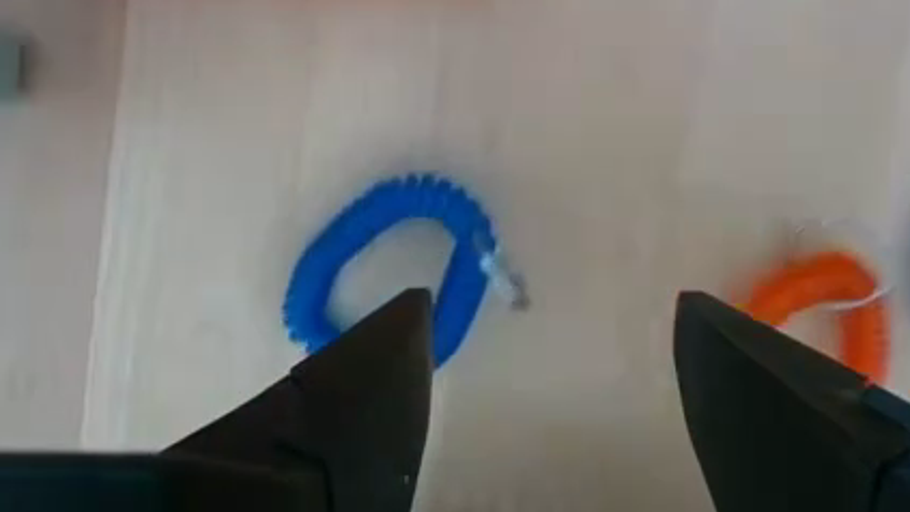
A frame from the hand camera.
What lateral offset do the fingertips have to make up to be aligned with the small orange clip near 825,278? -> 77 millimetres to the right
Is the small orange clip near 825,278 beyond where the jaws end up after a 120 millimetres advance along their pointing direction? -> nope
